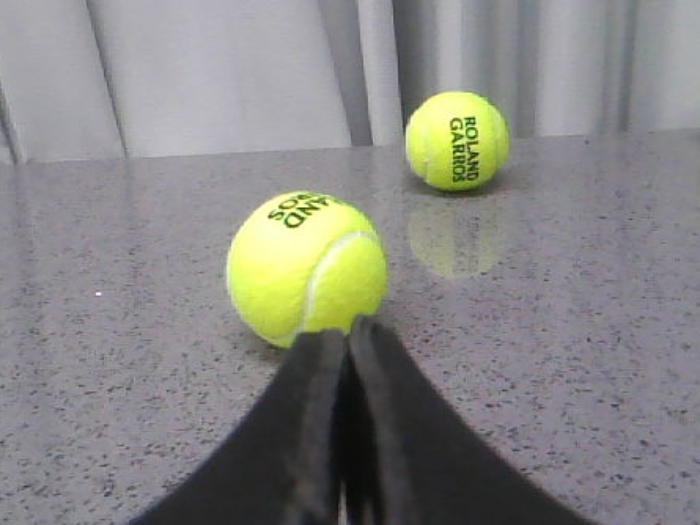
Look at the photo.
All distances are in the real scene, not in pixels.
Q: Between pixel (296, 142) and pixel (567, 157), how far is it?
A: They're about 223 mm apart.
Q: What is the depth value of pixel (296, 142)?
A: I'd say 654 mm.
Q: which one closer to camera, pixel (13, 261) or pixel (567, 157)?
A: Pixel (13, 261), by the look of it.
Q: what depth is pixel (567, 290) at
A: 376 mm.
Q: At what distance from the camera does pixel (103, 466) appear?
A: The depth is 275 mm.
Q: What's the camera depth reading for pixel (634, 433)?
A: 272 mm, roughly.
